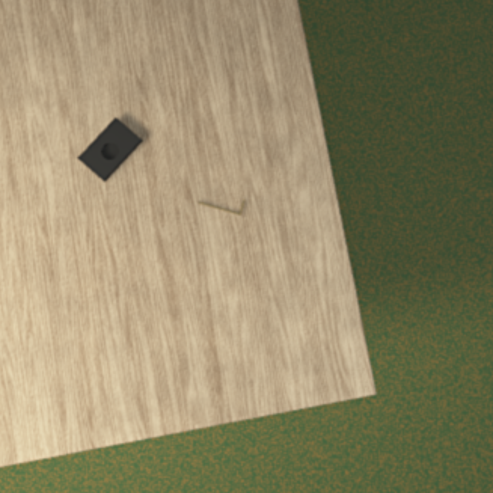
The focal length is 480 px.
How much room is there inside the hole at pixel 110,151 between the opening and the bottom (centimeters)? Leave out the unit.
0.7
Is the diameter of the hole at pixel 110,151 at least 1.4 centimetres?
Yes
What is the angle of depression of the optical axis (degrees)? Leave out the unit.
85
